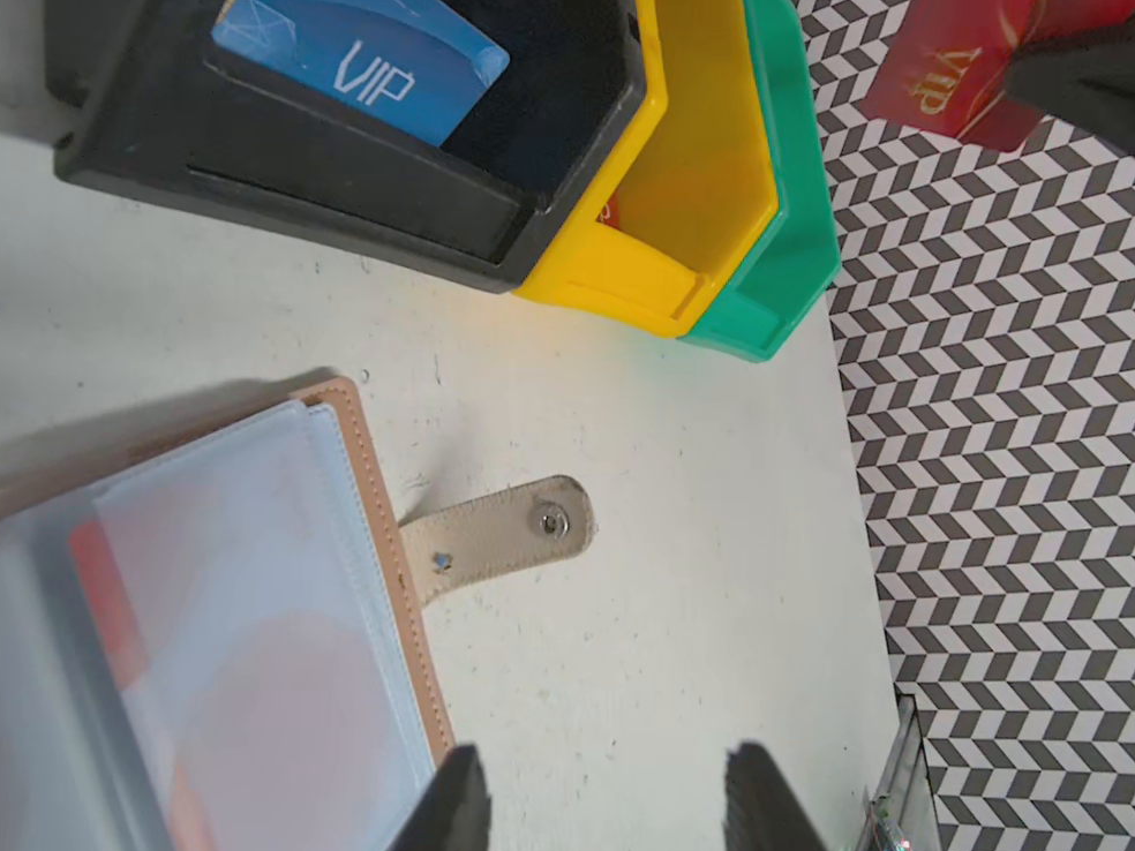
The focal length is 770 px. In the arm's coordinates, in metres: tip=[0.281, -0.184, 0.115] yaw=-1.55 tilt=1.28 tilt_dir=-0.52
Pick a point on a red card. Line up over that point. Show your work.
Red card: pixel (993, 2)
Going straight down, the gripper lands at: (122, 763)
Offset right in the image ≈ 0.101 m
Offset up in the image ≈ 0.179 m
Image right, in the arm's axes = (cos(yaw), sin(yaw)) = (cos(-1.55), sin(-1.55)) = (0.021, -1.000)
Image up, in the arm's axes = (-sin(yaw), cos(yaw)) = (1.000, 0.021)
Move = offset right × image right + offset up × image up = 0.101 × (0.021, -1.000) + 0.179 × (1.000, 0.021) = (0.181, -0.097) m
New position = tip + move = (0.281, -0.184) + (0.181, -0.097) = (0.462, -0.281) m
Length of the move = √(0.181² + (-0.097)²) = 0.205 m
Lined up to begin with (within 0.02 m)? 0.205 ≥ 0.02, so no
